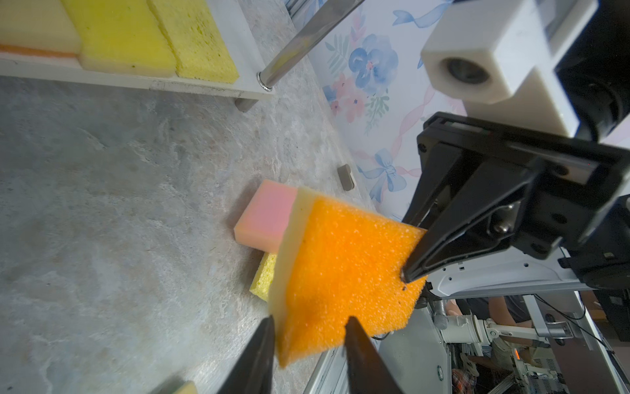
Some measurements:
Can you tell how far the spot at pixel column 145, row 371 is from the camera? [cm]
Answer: 19.8 centimeters
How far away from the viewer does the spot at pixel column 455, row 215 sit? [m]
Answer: 0.123 meters
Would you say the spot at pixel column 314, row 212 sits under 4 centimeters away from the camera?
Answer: no
